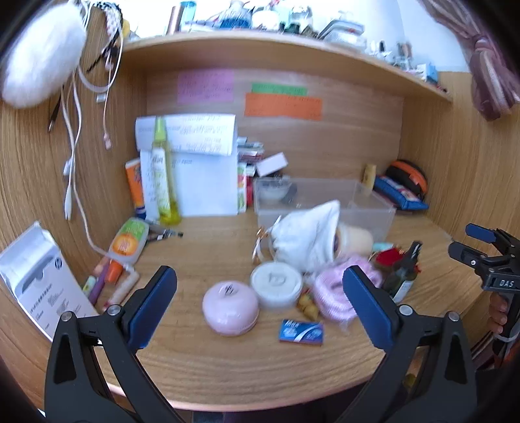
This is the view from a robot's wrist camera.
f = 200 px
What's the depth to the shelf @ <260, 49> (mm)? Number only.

279

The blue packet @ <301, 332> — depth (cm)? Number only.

18.4

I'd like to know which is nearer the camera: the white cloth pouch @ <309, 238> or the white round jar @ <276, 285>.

white round jar

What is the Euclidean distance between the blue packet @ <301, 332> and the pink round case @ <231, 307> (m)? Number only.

0.081

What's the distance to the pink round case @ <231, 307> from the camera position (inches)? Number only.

7.1

